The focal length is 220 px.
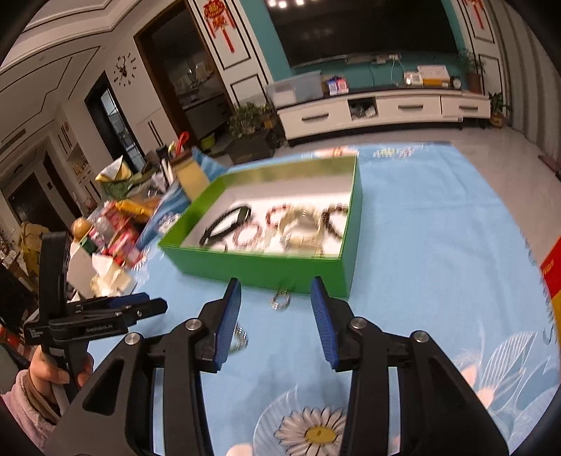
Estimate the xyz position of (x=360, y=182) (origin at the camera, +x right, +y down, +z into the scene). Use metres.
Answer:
(0.127, -0.070, 0.308)

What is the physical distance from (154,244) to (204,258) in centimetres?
28.3

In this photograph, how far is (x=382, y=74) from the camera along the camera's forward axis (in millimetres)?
1410

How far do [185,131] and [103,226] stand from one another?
7.773 ft

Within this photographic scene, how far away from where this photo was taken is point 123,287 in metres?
0.331

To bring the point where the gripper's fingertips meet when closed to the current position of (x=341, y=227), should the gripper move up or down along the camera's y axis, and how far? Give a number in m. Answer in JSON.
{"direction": "up", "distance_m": 0.038}

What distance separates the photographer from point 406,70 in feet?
4.215

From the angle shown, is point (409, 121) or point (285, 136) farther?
point (285, 136)

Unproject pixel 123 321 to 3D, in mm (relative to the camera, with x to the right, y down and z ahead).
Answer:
(-136, 82, 142)

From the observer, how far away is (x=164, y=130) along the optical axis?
2345 mm

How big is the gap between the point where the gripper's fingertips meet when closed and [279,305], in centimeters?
12.1

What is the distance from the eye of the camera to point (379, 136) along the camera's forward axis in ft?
5.046

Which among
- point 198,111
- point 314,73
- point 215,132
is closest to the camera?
point 314,73

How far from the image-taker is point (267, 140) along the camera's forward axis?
1736 mm

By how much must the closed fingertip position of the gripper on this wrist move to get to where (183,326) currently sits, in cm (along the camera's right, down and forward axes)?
(-3.9, 0.3, -5.5)

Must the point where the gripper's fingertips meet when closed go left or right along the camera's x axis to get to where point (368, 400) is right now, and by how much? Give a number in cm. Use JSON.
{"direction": "right", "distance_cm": 2.4}

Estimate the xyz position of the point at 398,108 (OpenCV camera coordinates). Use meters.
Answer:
(0.977, -0.970, 1.347)

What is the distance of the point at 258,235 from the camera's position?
347 mm

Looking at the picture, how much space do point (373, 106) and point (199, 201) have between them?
175.6cm

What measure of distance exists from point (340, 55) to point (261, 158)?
47.76 inches

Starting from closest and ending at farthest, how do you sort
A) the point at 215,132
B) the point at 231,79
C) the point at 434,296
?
the point at 434,296 < the point at 231,79 < the point at 215,132

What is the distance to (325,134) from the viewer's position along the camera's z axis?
5.698ft

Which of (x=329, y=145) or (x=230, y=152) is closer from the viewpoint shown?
(x=329, y=145)

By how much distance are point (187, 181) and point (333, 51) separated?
70.93 inches

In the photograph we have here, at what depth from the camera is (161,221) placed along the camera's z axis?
1.531 feet

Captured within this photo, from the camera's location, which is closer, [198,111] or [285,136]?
[285,136]

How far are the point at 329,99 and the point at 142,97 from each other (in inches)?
93.06
